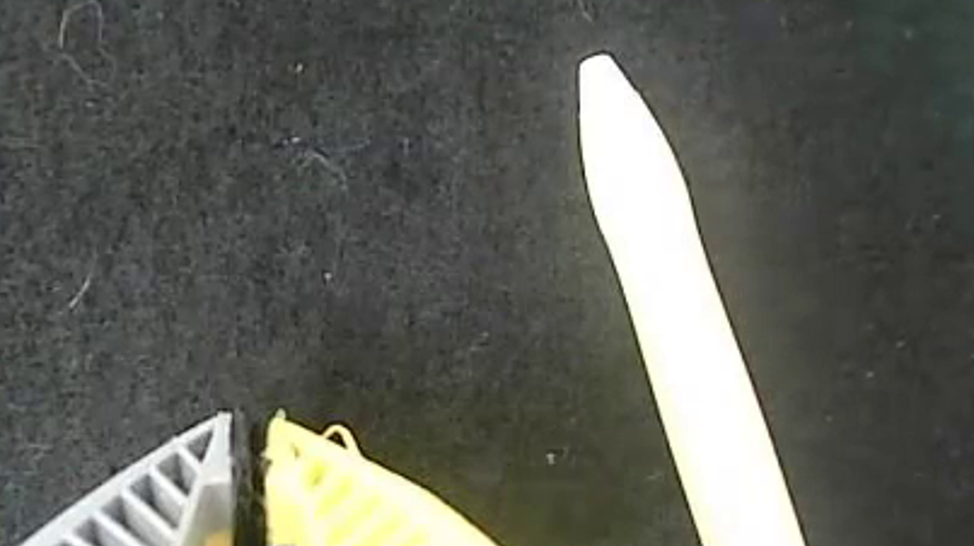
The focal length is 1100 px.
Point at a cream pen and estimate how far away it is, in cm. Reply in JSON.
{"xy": [694, 395], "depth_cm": 15.1}
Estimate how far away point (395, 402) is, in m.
0.171
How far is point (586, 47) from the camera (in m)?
0.175
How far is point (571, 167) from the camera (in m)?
0.173
